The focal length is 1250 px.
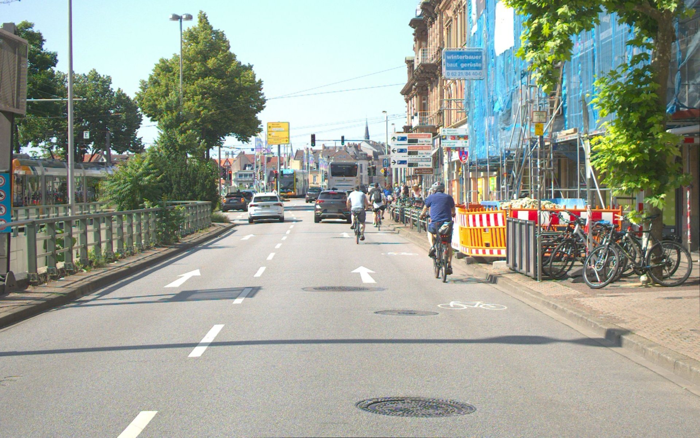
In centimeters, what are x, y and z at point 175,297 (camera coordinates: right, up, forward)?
(-267, -127, 1934)

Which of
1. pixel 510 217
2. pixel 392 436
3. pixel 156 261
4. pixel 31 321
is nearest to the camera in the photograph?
pixel 392 436

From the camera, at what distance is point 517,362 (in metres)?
11.5

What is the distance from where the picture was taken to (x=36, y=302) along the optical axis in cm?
1784

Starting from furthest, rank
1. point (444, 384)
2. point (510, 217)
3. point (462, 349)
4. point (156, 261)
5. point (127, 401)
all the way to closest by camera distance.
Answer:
point (156, 261) > point (510, 217) > point (462, 349) > point (444, 384) > point (127, 401)

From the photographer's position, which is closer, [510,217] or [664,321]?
[664,321]

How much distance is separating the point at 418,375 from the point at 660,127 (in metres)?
9.68

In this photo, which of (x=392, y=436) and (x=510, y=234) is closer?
(x=392, y=436)

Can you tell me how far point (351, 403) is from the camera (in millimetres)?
9159

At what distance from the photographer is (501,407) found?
9.09 meters

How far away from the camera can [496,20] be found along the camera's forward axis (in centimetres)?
4467

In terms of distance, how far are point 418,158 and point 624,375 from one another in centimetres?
5218

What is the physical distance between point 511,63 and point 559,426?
1322 inches

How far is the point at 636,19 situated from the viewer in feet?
69.9

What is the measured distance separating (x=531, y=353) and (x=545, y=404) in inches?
115

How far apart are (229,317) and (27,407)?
6.57m

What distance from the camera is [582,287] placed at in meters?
19.0

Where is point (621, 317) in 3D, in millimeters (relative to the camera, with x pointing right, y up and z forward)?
(3180, -1187, 14537)

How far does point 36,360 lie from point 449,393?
4.45 metres

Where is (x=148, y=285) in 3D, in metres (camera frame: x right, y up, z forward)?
(-3.52, -1.24, 22.06)

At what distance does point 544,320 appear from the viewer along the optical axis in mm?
15366

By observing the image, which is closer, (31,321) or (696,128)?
(31,321)

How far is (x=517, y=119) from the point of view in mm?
40320
